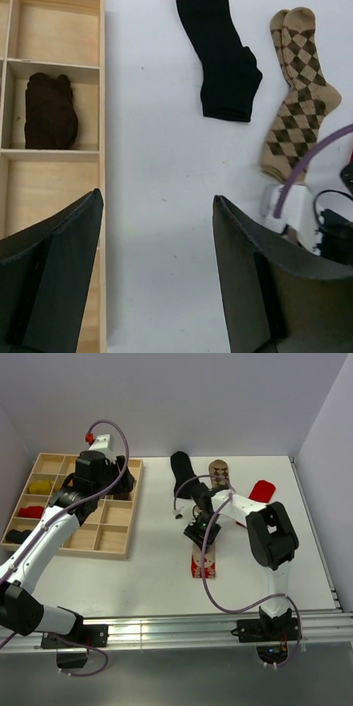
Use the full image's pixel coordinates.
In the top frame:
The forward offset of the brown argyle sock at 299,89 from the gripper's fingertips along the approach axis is 339 millimeters.
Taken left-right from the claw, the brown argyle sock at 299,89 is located 213 millimeters to the right.
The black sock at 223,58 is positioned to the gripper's right.
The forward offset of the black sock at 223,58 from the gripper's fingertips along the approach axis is 347 millimeters.
